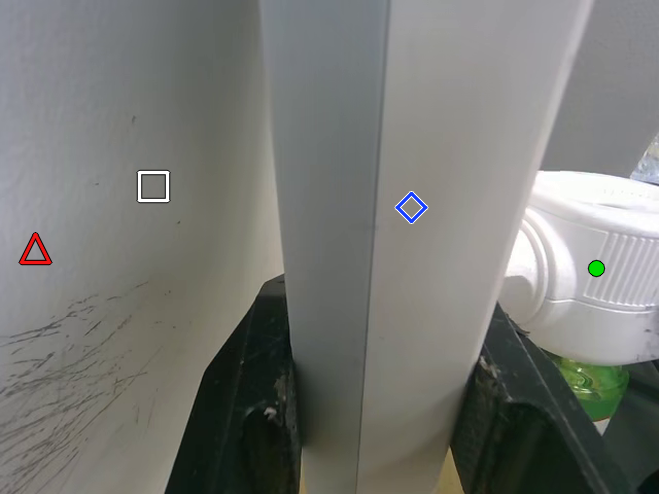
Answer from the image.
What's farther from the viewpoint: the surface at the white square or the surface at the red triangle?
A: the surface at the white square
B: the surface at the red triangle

A

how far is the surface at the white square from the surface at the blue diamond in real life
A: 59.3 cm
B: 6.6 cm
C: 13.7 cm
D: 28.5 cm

B

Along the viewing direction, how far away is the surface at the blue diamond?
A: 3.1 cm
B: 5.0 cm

B

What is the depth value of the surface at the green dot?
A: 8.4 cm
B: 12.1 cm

A

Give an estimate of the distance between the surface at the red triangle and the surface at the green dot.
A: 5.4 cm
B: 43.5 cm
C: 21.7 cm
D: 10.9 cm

D

